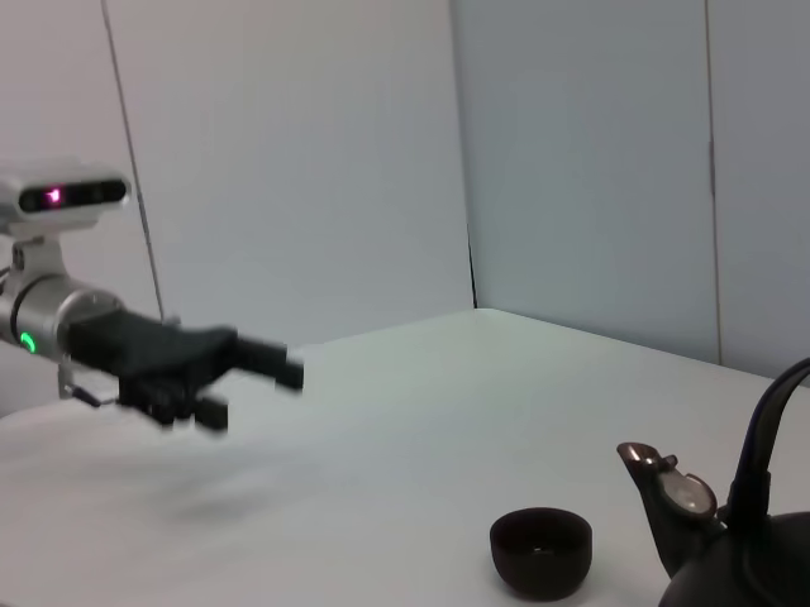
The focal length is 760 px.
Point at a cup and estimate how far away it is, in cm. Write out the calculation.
Pixel: (541, 550)
Edges: (491, 554), (591, 554)
Span in pixels = 591 - 491 = 100 px
Physical span: about 4.9 cm
Depth = focal length * physical span / span in pixels = 760 * 4.9 / 100 = 37.2 cm
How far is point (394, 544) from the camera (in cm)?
44.9
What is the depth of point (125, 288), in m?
0.83
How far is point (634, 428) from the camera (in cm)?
58.5
